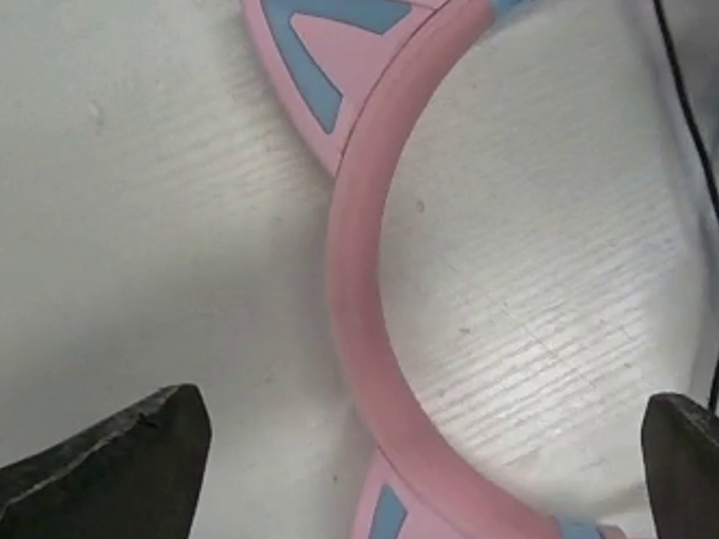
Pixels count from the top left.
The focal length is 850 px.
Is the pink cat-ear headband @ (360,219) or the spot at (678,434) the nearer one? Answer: the spot at (678,434)
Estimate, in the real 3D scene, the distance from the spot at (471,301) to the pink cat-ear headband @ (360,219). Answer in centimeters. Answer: 5 centimeters
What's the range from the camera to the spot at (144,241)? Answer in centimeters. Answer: 24 centimeters
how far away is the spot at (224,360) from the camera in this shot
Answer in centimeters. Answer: 25 centimeters
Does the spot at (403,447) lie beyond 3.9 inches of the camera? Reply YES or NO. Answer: YES
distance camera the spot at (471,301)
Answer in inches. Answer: 10 inches
